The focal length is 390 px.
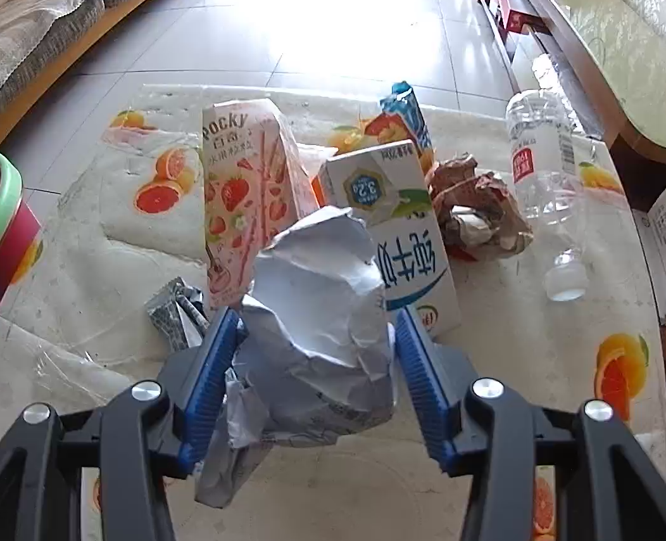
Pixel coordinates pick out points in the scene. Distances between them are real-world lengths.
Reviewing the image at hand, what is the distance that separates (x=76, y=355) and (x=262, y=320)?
20.9cm

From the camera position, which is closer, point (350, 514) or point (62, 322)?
point (350, 514)

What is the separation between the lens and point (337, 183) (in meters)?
0.200

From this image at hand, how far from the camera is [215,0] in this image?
4.846 feet

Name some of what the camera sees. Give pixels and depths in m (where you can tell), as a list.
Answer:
- crumpled white paper ball (321,327): 0.100 m
- pink Pocky box (245,194): 0.242 m
- white milk carton (397,225): 0.205 m
- brown crumpled wrapper (479,213): 0.233 m
- clear plastic bottle (542,162)
- fruit-print tablecloth (511,327): 0.243 m

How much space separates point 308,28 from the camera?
1287mm

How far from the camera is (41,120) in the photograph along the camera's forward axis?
1.039 m

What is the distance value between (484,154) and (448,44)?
1.225 meters

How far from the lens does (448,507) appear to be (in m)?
0.188

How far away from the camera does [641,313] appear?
9.41 inches

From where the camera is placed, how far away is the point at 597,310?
0.244 m

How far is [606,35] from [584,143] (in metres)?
0.586

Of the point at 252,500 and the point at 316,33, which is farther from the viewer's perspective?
the point at 316,33

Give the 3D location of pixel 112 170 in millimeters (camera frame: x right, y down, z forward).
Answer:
(-206, -88, 313)

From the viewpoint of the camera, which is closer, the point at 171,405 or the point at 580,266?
the point at 171,405

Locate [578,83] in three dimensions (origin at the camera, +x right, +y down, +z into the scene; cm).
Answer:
(56.4, -39.7, 67.6)

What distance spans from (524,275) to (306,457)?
0.633 ft

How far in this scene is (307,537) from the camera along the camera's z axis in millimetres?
181
